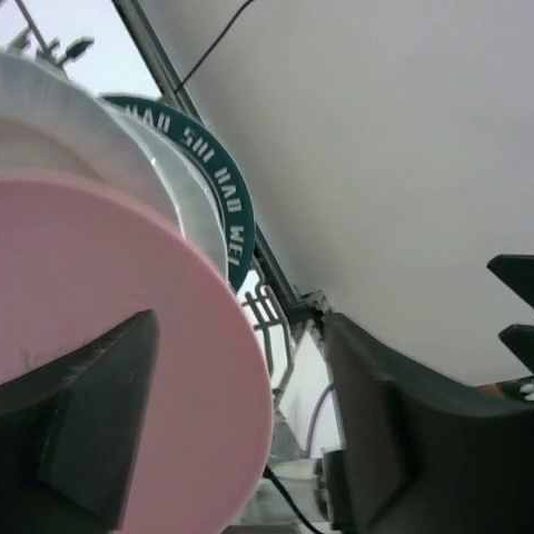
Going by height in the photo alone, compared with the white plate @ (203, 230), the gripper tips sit lower.
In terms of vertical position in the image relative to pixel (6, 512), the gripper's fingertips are further up.
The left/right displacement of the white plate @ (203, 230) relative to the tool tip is 2.3 centimeters to the left.
